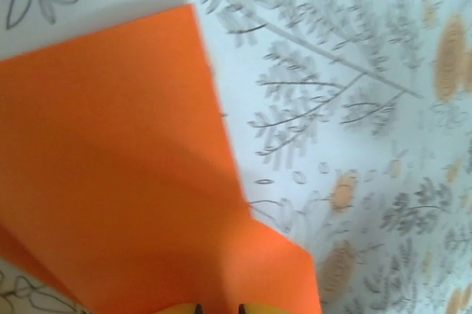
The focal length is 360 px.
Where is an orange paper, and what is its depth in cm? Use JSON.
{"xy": [76, 155], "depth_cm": 7.3}
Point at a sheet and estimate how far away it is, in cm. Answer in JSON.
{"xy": [363, 77], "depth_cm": 14.9}
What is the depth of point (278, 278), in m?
0.11
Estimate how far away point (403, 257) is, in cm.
21.7
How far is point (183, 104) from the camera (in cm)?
9.1
